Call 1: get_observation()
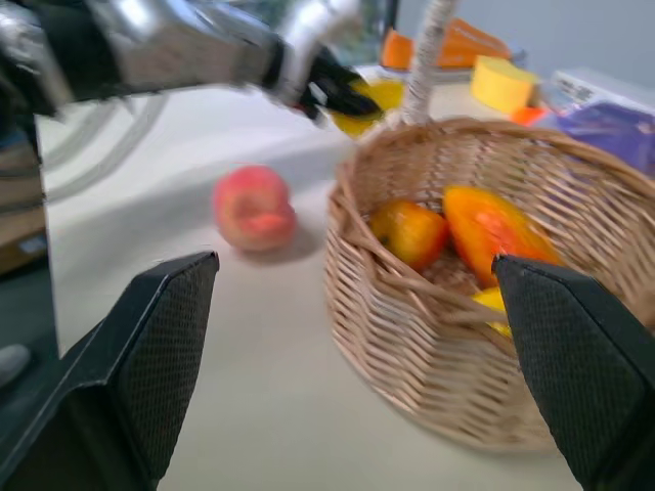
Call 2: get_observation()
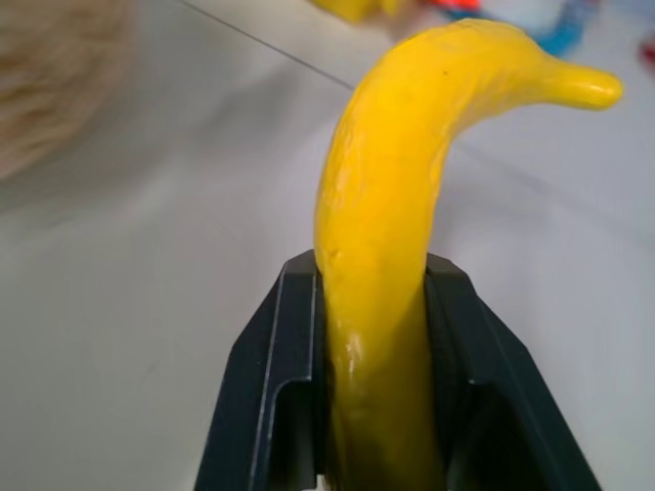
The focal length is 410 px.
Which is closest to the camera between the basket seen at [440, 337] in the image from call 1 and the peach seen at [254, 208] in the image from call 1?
basket

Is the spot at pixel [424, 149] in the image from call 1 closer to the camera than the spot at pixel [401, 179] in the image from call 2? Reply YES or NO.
NO.

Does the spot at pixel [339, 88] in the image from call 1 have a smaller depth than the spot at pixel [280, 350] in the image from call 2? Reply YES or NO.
NO.

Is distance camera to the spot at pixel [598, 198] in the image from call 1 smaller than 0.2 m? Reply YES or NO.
NO.

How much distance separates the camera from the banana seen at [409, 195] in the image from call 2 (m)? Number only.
0.074

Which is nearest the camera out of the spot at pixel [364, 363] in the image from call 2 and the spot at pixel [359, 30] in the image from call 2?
spot at pixel [364, 363] in the image from call 2

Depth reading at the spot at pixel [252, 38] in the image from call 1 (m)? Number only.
0.291

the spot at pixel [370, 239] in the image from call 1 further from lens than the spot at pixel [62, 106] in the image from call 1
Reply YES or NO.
NO.

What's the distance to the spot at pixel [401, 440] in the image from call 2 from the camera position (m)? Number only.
0.062

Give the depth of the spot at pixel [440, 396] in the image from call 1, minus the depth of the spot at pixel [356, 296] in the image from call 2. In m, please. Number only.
0.136

